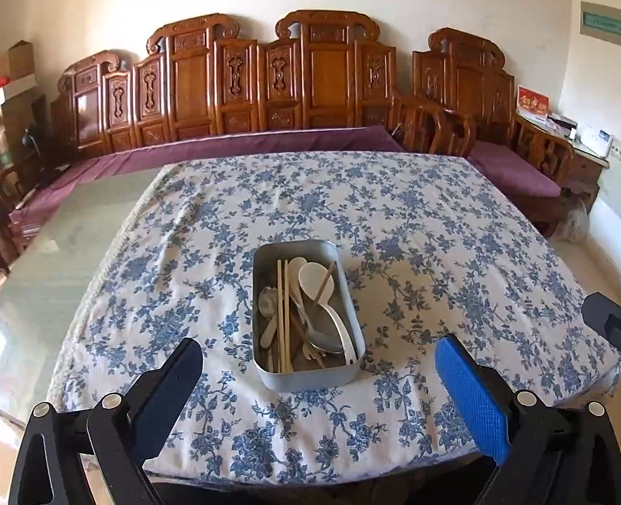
Prompt: What distance is point (541, 208) from the camera at?
Response: About 102.0cm.

Prompt: Which is nearer in depth, point (228, 65) or point (142, 321)?
Response: Point (142, 321).

Prompt: At what distance from the camera does point (253, 57) appear?
Response: About 118.8cm.

